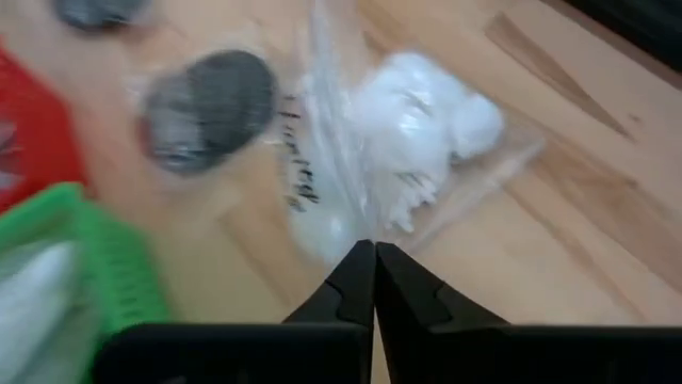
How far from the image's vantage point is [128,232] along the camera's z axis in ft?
0.65

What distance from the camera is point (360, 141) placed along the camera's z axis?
0.18 metres

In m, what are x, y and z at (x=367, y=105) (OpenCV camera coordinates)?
(0.014, -0.047, 0.185)

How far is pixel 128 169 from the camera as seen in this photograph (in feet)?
0.75

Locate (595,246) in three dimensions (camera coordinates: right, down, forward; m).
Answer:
(0.130, 0.027, 0.175)

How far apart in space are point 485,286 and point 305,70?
0.552 feet

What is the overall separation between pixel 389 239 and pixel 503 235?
2.38 inches

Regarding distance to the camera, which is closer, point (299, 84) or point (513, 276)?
point (513, 276)

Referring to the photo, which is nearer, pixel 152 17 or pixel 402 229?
pixel 402 229

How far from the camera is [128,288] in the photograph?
165 millimetres

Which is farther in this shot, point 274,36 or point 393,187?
point 274,36

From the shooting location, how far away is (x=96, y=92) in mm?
249

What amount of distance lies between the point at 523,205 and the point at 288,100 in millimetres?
153

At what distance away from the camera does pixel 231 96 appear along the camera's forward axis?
0.717 ft

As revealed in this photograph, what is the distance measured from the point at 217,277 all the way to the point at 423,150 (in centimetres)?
13.6

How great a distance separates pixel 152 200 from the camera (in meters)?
0.22

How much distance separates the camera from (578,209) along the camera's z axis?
0.18 m

